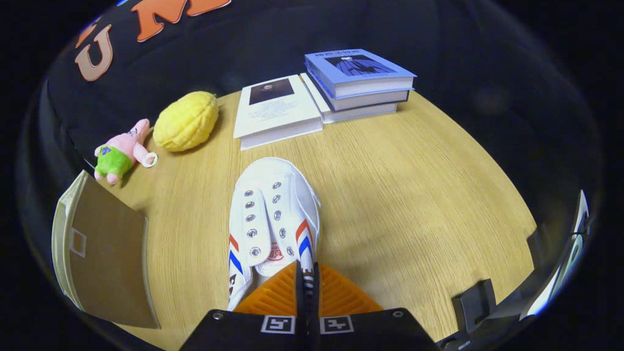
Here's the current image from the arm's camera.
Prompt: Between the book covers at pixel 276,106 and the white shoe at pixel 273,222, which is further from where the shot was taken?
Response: the book covers

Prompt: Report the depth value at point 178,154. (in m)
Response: about 0.402m

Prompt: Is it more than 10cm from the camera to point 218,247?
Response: yep

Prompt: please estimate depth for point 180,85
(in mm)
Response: about 557mm

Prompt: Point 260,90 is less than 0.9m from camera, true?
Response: yep

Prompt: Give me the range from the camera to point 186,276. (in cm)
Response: about 20.9cm

